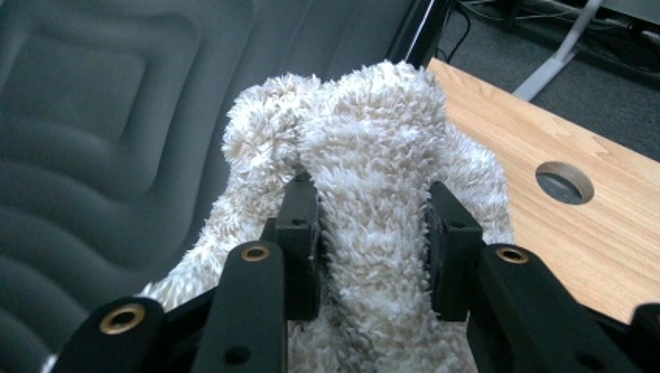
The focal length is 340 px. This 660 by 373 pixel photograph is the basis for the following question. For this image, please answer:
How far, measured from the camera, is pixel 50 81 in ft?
0.47

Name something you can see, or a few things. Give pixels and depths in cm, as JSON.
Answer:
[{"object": "cloth", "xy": [374, 202], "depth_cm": 8.8}]

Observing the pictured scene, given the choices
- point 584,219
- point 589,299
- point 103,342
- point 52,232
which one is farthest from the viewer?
point 584,219

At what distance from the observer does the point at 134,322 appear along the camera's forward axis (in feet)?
0.18

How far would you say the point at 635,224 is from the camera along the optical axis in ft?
0.93

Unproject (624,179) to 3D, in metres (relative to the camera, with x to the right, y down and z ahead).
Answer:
(0.275, -0.006, 0.312)

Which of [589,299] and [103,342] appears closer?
[103,342]

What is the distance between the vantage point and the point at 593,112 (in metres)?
1.24

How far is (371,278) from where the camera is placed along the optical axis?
0.272ft

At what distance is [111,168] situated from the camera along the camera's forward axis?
13.8 cm

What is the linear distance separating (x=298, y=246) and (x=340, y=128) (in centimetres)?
3.8

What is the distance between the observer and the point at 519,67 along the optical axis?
1384 millimetres

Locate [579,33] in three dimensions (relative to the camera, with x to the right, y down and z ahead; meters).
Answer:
(0.963, -0.588, 1.291)

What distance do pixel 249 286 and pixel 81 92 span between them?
0.13 m

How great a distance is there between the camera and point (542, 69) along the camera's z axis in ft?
4.39

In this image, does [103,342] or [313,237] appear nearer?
[103,342]

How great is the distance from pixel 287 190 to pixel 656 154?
1.52 meters

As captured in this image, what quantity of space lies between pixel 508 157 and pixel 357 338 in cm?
30.2
